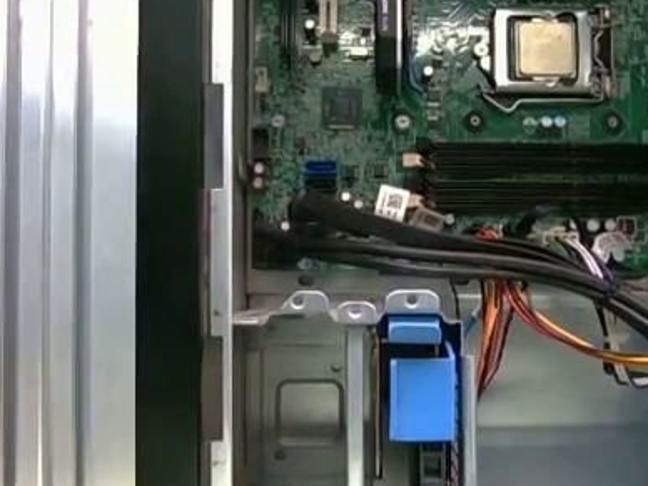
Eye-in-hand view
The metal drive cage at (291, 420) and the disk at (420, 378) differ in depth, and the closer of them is the disk.
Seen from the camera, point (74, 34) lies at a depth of 39.0 centimeters.
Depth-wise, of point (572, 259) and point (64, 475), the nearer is point (572, 259).
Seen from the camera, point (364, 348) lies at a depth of 21.3 centimeters.
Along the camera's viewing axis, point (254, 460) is 35.7 centimeters out.
